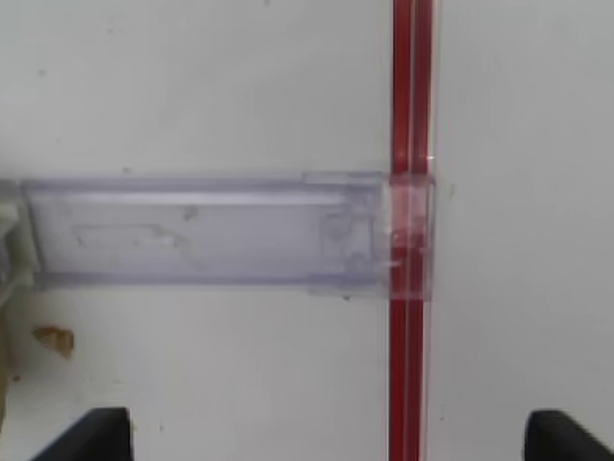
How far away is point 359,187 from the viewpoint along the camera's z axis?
0.708ft

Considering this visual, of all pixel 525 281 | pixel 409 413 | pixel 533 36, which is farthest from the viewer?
pixel 409 413

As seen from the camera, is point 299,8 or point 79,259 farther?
point 79,259

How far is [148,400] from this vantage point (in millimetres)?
251

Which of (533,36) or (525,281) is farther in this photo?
(525,281)

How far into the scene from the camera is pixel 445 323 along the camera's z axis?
9.10 inches

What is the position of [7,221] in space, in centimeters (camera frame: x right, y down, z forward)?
(-8.2, -0.2, 21.5)

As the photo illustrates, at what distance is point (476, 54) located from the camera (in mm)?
199

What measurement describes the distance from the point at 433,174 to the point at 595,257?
54mm

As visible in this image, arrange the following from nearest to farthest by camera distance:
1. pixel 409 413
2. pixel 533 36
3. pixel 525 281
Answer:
pixel 533 36 < pixel 525 281 < pixel 409 413

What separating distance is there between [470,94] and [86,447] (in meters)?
0.141

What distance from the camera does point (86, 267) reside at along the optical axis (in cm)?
23.3

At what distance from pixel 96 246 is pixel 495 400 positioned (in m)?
0.133

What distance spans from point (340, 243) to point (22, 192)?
0.092m

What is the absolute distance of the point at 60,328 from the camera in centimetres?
24.2

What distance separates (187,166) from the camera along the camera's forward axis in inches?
8.55

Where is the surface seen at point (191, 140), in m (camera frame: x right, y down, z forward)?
(-0.032, -0.025, 0.214)

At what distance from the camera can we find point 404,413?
0.246 metres

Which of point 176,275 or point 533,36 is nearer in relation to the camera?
point 533,36

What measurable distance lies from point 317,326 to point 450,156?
0.220ft

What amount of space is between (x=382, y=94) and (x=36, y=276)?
11.8 cm

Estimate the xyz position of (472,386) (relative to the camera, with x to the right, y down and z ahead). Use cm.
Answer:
(5.2, 4.9, 24.0)

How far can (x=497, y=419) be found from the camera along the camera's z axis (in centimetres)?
24.4
